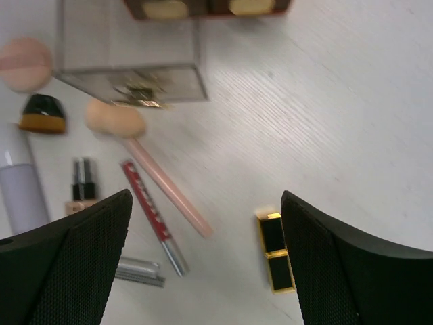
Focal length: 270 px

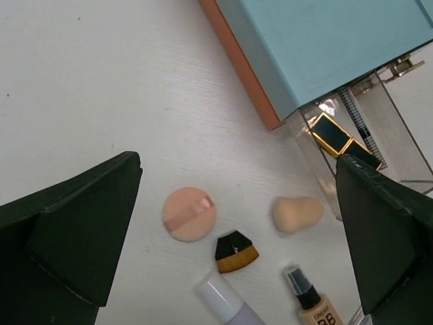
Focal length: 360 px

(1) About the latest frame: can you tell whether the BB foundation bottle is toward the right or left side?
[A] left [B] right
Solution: B
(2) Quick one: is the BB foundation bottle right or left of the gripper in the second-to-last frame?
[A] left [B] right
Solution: A
